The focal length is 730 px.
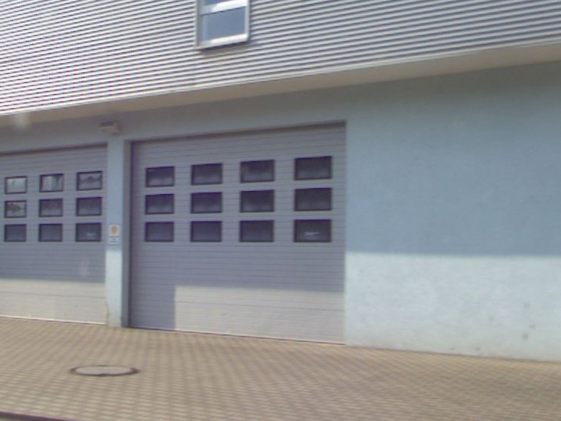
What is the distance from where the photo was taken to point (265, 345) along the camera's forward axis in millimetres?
11444

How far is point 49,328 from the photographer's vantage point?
12868mm

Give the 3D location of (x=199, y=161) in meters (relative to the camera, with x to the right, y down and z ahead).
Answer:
(-1.52, -0.87, 13.44)

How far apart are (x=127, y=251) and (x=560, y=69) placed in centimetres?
787

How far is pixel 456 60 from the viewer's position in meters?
10.6

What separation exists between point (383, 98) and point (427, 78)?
0.71 meters

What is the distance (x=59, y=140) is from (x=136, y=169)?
1.90 meters

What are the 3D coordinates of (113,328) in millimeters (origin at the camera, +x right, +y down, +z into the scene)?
(-3126, 2116, 13372)

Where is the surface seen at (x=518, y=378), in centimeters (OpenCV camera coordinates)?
(274, 189, 892)

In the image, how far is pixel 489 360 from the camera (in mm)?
10476

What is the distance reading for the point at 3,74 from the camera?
45.9 feet

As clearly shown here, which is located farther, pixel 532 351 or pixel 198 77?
pixel 198 77

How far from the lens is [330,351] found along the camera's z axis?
10983 millimetres

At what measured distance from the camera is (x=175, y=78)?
39.9 feet

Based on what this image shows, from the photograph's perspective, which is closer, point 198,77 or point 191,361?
point 191,361

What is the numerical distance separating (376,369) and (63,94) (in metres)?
7.65

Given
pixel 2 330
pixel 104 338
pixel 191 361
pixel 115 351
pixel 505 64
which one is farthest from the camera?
pixel 2 330

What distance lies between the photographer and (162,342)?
37.5 feet

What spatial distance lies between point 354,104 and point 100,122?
5.23 metres

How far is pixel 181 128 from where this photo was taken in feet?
43.6

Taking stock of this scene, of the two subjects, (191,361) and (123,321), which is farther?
(123,321)

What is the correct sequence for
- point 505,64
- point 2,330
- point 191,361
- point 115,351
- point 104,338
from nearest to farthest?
point 191,361
point 115,351
point 505,64
point 104,338
point 2,330

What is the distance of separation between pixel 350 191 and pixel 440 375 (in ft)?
12.1
